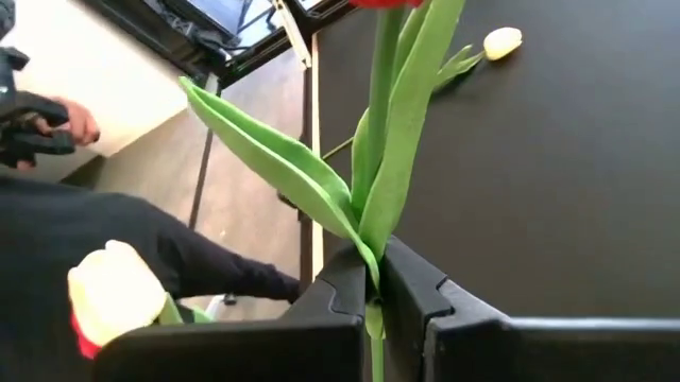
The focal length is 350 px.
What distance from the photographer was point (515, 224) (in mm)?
372

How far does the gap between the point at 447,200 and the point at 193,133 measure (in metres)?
2.92

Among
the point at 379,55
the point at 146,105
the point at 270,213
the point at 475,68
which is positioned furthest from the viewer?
the point at 146,105

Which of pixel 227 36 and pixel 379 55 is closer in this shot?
pixel 379 55

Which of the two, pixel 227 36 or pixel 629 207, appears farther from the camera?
pixel 227 36

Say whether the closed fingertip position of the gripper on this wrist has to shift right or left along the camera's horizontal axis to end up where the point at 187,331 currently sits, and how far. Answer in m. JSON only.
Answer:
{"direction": "left", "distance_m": 0.027}

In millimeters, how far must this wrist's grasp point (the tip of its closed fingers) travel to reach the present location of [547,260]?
303

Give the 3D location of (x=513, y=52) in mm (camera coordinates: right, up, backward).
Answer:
(229, 190, -471)

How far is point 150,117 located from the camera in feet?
10.68

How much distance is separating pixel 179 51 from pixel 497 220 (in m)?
0.77

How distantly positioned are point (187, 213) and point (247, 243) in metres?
0.73

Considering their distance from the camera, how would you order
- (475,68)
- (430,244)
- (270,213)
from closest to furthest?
(430,244)
(475,68)
(270,213)

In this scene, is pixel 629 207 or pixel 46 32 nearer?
pixel 629 207

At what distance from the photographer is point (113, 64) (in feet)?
9.12

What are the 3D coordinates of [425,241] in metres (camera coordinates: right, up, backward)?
(0.095, -0.062, -0.418)

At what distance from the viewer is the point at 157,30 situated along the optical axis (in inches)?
29.10

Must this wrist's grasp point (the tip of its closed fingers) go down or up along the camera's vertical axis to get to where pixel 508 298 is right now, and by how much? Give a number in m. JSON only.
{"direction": "down", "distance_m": 0.090}

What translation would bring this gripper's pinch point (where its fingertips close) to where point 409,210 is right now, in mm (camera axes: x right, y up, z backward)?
(70, -8, -339)

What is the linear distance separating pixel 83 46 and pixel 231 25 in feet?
3.90

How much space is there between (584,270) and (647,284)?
45 millimetres

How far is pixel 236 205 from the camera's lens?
215.3 centimetres

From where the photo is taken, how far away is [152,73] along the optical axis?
2981 millimetres

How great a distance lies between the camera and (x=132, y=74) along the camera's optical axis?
2.88 metres

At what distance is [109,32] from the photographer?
9.010ft

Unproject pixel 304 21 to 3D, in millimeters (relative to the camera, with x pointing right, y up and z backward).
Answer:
(-94, 370, -751)

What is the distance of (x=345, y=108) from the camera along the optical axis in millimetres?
605

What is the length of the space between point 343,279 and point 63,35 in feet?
11.40
